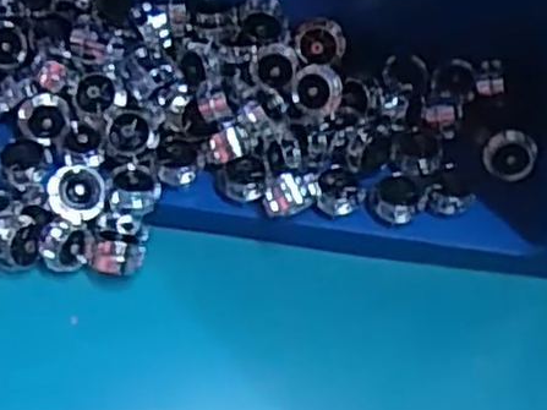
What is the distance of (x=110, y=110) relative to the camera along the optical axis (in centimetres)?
42.6

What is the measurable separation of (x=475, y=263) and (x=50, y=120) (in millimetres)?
219

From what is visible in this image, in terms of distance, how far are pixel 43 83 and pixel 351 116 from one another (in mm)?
154

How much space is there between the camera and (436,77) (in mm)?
457

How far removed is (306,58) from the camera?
45.0 cm

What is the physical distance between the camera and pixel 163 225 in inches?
17.00

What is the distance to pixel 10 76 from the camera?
17.49 inches

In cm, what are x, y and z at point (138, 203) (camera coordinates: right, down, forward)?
(-6.2, -0.1, 40.6)

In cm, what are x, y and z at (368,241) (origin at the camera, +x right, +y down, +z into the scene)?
(4.6, 1.8, 41.7)

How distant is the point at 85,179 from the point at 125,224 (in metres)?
0.029

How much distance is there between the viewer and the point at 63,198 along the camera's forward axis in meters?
0.412

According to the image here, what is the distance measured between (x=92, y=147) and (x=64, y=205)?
3.3 cm

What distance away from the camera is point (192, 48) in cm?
45.2

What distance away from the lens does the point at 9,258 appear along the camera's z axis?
16.18 inches

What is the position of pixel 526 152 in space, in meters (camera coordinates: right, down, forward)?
(0.121, -0.025, 0.416)

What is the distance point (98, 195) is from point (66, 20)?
113 mm

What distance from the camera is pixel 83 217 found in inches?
16.18

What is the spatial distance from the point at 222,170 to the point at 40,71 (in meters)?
0.107
